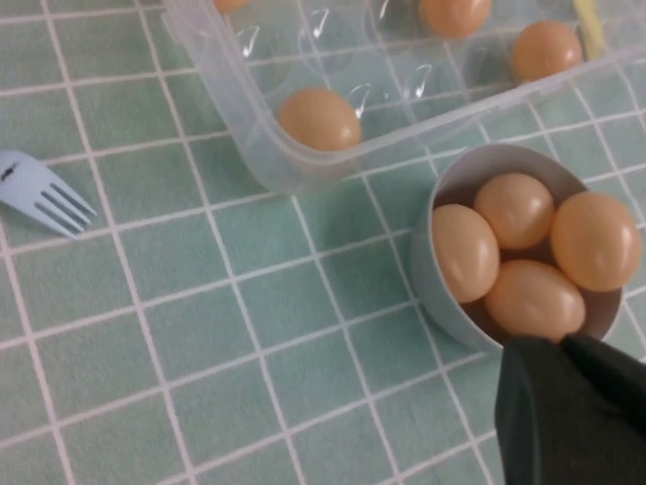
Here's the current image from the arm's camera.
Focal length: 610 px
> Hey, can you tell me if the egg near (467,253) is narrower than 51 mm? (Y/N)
Y
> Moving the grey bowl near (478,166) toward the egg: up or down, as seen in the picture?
down
